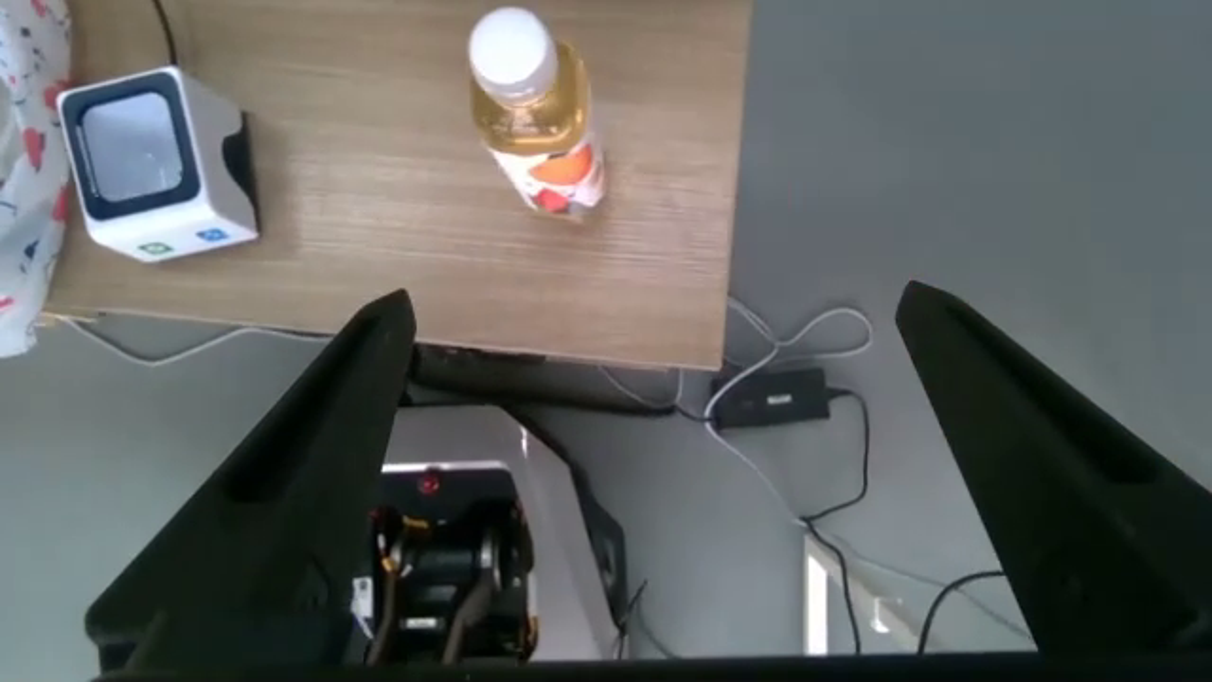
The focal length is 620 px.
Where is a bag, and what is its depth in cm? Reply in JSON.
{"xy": [23, 245], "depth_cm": 45.1}
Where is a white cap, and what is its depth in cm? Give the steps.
Pixel: (512, 46)
Endpoints: (472, 64), (553, 44)
Span in the image = √((553 - 472)² + (64 - 44)²) = 83 px
True span ≈ 4.2 cm
Distance = focal length × true span / span in the image = 620 × 4.2 / 83 = 31.4 cm
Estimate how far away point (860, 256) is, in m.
1.136
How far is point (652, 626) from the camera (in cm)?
114.7
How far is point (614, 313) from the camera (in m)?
0.445
